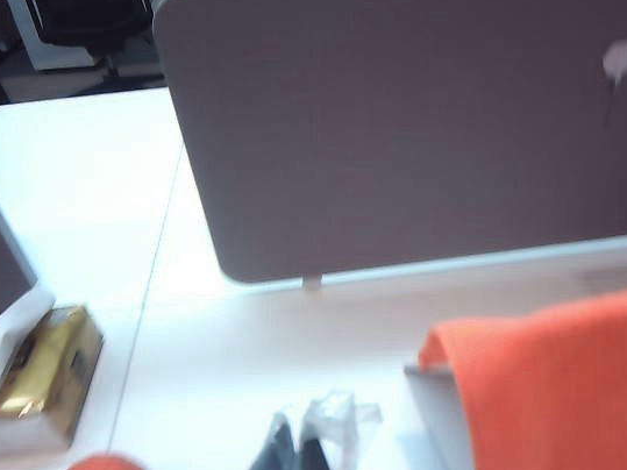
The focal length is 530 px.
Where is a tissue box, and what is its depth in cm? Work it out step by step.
Pixel: (35, 414)
Endpoints: (27, 338), (40, 451)
Size in pixels = √((40 - 27)² + (451 - 338)²) = 114 px
Physical size ≈ 10.5 cm
Depth = focal length × physical size / size in pixels = 530 × 10.5 / 114 = 48.8 cm
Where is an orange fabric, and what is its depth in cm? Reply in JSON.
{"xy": [585, 392], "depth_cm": 28.7}
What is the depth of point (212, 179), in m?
0.515
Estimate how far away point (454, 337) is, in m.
0.274
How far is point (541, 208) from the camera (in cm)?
59.3
